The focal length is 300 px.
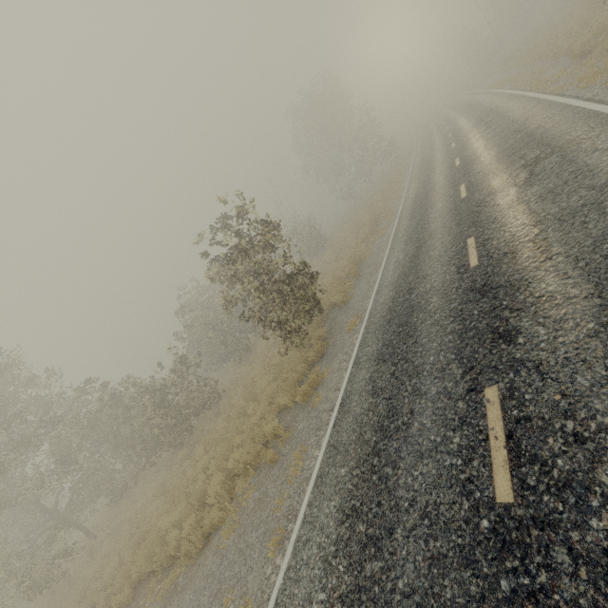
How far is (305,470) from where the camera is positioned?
259 inches

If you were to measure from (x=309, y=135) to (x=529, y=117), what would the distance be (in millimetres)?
28745

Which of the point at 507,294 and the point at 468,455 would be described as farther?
the point at 507,294

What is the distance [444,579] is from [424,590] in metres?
0.25

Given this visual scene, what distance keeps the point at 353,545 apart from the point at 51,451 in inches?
684

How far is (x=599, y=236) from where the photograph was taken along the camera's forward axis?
4.69 meters

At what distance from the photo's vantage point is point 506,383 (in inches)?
159

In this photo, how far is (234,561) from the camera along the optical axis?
622 cm

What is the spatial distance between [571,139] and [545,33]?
76.0 ft

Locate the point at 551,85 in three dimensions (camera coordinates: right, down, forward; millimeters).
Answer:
(10506, -9256, 12906)

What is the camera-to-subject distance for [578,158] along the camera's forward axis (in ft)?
22.4

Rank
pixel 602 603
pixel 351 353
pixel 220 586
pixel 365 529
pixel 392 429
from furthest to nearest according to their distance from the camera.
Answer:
pixel 351 353, pixel 220 586, pixel 392 429, pixel 365 529, pixel 602 603

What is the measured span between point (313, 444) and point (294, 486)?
980mm

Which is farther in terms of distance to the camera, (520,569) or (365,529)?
(365,529)

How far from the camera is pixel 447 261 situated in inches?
311

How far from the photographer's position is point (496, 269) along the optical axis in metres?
6.05

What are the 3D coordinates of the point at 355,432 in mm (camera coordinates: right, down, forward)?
(995, 2474, 5844)

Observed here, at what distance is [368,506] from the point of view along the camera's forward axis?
14.3 ft

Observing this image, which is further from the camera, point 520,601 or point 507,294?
point 507,294

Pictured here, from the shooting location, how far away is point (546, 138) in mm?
8906

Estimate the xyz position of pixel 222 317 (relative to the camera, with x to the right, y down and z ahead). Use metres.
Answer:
(-5.31, 0.90, 19.89)

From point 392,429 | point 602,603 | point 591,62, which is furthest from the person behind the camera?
point 591,62
